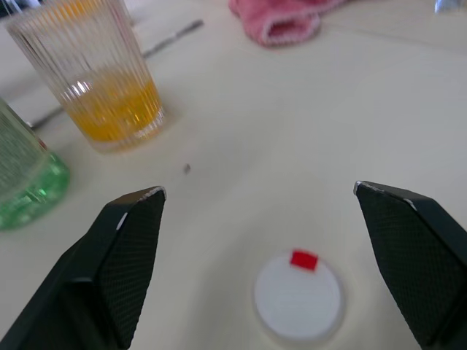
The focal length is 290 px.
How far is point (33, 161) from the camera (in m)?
0.19
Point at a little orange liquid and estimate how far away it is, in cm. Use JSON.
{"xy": [109, 110], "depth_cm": 20.0}
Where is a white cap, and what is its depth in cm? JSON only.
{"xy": [297, 296], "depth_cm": 11.7}
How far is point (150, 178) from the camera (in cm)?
19.6
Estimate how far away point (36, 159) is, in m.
0.19
